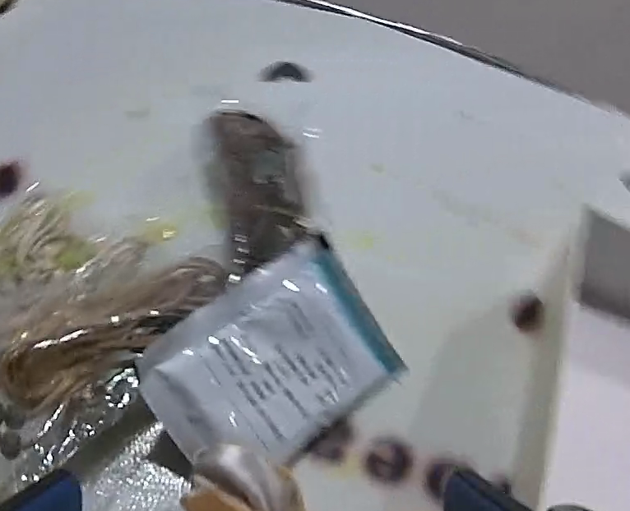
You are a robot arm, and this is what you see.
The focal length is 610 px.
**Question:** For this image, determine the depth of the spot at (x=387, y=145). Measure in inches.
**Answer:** 14.5

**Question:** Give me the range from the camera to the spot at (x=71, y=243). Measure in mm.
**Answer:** 243

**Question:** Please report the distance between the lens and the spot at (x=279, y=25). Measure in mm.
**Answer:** 451

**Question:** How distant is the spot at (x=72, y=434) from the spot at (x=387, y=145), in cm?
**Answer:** 25.6

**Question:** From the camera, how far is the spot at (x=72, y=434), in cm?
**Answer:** 18.5

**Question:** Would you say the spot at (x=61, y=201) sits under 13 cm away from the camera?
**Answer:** no

